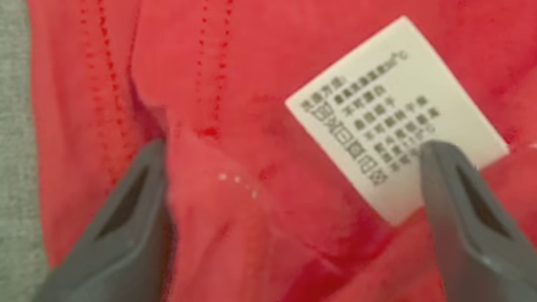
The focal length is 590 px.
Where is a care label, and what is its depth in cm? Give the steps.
Pixel: (395, 109)
Edge pixels: (339, 170), (457, 80)
Size in pixels = √((457 − 339)² + (170 − 80)²) = 148 px
True size ≈ 2.7 cm
Depth = focal length × true size ÷ size in pixels = 590 × 2.7 ÷ 148 = 10.8 cm
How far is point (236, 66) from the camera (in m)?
0.116
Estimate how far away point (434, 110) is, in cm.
10.8
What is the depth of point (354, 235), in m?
0.114
